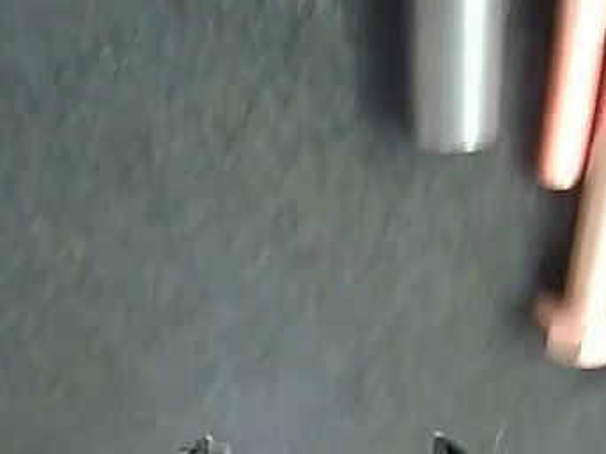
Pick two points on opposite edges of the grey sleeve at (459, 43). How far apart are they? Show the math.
Physical size ≈ 1.7 cm
Endpoints: (408, 42), (502, 45)
Apparent size = √((502 − 408)² + (45 − 42)²) = 94 px
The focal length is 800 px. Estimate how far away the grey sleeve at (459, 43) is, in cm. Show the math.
Distance from the camera = focal length × physical size / apparent size = 800 × 1.7 / 94 = 14.5 cm
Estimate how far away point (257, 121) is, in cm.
16.7
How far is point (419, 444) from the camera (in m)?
0.204
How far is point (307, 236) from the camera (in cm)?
17.8
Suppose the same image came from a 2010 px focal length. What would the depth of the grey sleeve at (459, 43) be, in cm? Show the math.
Distance from the camera = focal length × physical size / apparent size = 2010 × 1.7 / 94 = 36.4 cm
